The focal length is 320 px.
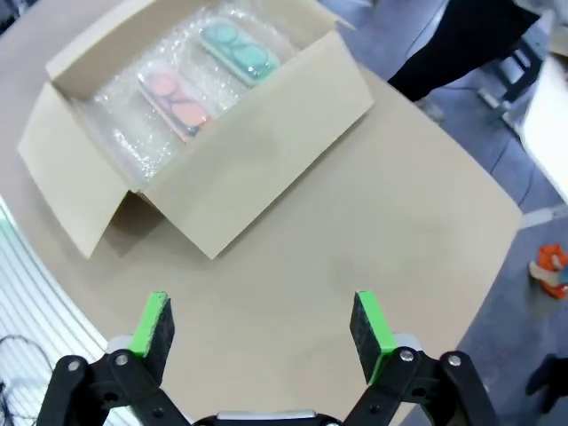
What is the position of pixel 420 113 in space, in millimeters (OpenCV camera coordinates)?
(232, -182, 495)

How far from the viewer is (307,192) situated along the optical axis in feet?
1.475

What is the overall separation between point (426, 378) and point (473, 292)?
1.444 feet

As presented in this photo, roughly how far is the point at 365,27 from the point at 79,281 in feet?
6.178

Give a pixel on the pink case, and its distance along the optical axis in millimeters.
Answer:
(175, 99), 451 millimeters

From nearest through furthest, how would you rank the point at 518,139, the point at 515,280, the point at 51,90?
the point at 51,90 → the point at 515,280 → the point at 518,139

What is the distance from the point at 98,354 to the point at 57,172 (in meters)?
0.372

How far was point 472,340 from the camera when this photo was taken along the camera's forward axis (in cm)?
128.1

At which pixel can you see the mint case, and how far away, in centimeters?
(237, 49), 44.7 centimeters

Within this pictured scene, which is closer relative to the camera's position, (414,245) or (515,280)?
(414,245)

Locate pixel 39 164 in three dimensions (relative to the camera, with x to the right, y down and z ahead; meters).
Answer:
(-0.353, -0.079, 0.361)

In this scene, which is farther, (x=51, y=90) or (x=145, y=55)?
(x=145, y=55)

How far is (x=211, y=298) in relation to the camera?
0.413 metres

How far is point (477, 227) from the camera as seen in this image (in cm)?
46.3

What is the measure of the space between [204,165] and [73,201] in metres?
0.183

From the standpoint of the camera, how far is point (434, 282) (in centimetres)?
43.9

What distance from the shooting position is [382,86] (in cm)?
49.7

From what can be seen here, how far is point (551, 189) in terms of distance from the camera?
149.2 centimetres

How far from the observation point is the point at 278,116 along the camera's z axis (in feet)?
1.281
